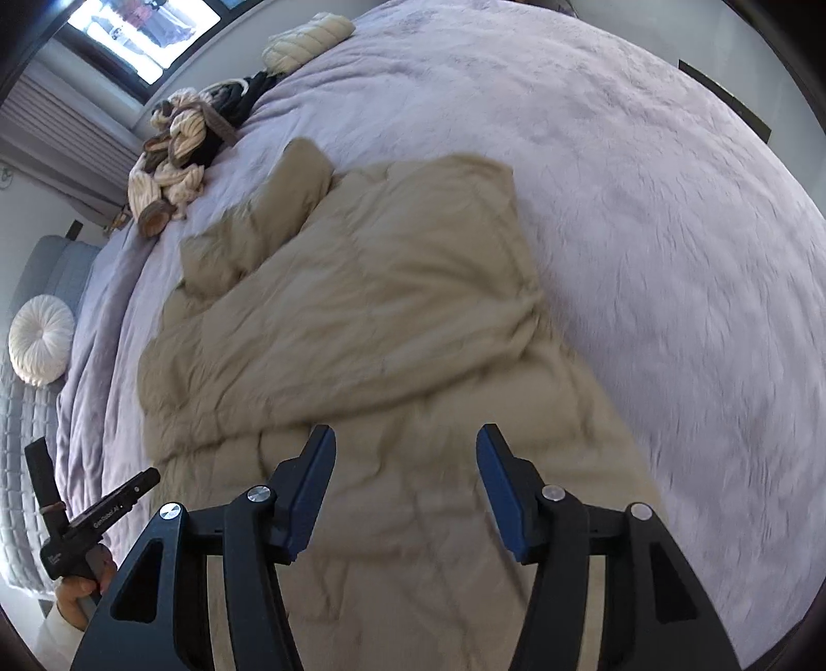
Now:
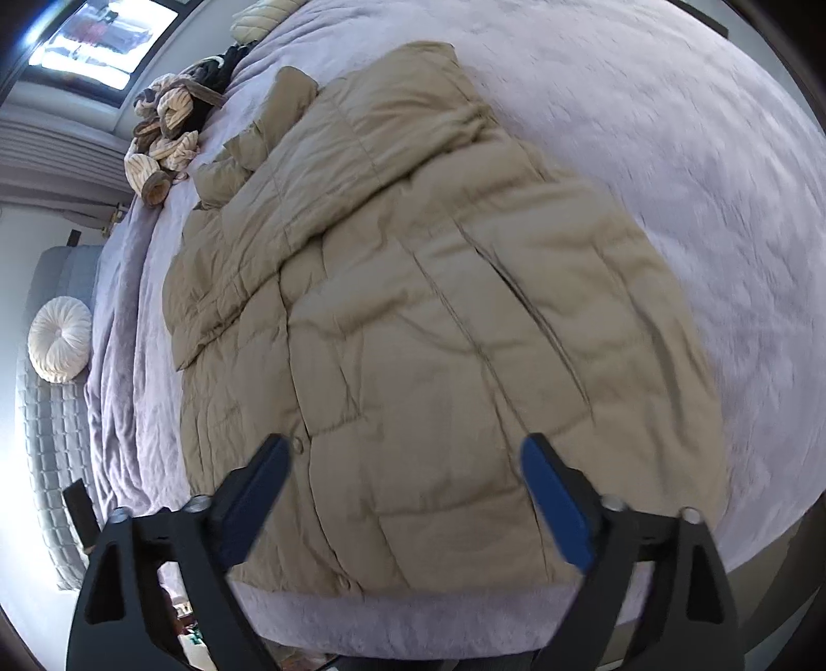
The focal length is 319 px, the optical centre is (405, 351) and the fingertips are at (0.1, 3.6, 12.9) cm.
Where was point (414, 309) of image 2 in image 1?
[406, 568]
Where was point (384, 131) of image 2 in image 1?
[405, 311]
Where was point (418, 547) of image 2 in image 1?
out of view
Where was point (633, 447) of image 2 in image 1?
out of view
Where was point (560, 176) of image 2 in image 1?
[605, 440]
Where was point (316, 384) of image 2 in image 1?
[295, 579]
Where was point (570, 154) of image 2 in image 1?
[622, 382]
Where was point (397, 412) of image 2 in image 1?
[377, 633]
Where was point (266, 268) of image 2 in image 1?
[245, 425]
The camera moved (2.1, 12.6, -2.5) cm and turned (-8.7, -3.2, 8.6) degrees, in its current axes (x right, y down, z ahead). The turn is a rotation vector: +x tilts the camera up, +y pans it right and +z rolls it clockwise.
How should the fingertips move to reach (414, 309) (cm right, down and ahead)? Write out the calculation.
Same point in image 1: (406, 568)
Lens distortion: too large to triangulate
Estimated depth ≈ 19.9 cm
Right of the camera = (x − centre x) × depth / focal length = (414 − 405) × 19.9 / 319 = 0.6 cm
Down from the camera = (y − centre y) × depth / focal length = (309 − 351) × 19.9 / 319 = -2.6 cm
From the fingertips = (right, down, depth) − fingertips = (0.6, -2.6, 19.9) − (0.1, 3.6, 12.9) = (0.5, -6.2, 7.0) cm
Between the fingers? no
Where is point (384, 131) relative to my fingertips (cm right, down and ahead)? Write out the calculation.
Same point in image 1: (405, 311)
Lens distortion: too large to triangulate
Estimated depth ≈ 22.0 cm
Right of the camera ≈ -1.7 cm
Down from the camera ≈ -18.5 cm
From the fingertips = (right, down, depth) − fingertips = (-1.7, -18.5, 22.0) − (0.1, 3.6, 12.9) = (-1.8, -22.1, 9.1) cm
Between the fingers? no
